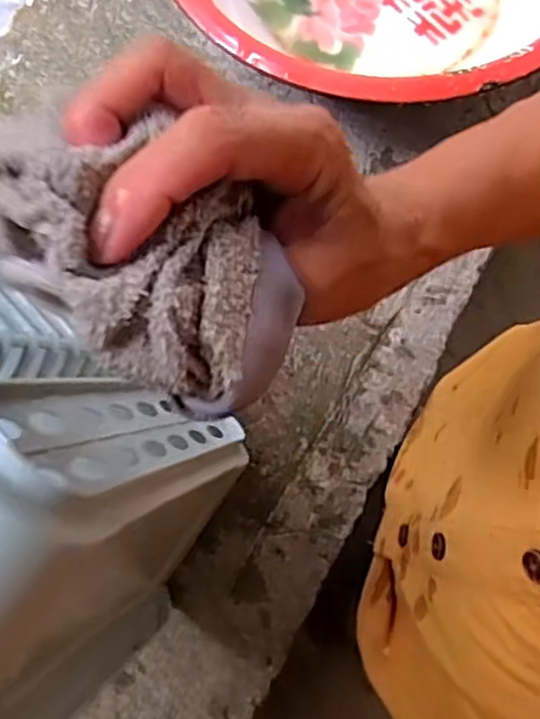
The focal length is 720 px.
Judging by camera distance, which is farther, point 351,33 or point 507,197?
point 351,33

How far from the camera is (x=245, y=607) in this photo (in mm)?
513

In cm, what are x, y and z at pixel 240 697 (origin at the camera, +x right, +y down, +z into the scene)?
(-1.9, 20.9, 50.8)

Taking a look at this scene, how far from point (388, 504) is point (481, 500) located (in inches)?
5.24

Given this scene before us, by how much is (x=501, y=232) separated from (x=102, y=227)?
0.651ft

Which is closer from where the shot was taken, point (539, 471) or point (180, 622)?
point (539, 471)

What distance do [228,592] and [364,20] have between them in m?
0.454

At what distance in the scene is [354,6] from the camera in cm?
57.4

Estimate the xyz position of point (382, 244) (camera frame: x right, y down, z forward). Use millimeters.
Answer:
(37, -38, 234)

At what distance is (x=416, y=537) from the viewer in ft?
1.393

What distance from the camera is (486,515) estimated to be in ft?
1.127

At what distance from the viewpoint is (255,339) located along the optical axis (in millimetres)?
194

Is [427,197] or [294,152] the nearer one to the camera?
[294,152]

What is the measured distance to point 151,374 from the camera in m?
0.183

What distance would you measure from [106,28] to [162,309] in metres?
0.523

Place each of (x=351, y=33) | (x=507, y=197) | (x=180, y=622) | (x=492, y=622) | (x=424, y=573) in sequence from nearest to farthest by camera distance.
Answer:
1. (x=507, y=197)
2. (x=492, y=622)
3. (x=424, y=573)
4. (x=180, y=622)
5. (x=351, y=33)

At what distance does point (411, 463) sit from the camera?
0.491m

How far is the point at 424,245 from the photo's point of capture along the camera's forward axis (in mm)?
260

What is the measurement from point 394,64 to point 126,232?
0.478m

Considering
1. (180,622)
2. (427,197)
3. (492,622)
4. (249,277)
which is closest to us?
(249,277)

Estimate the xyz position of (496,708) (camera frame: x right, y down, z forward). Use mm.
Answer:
(99, 148, 349)

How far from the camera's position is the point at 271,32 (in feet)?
1.875

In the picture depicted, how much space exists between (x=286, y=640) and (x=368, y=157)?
35.1cm
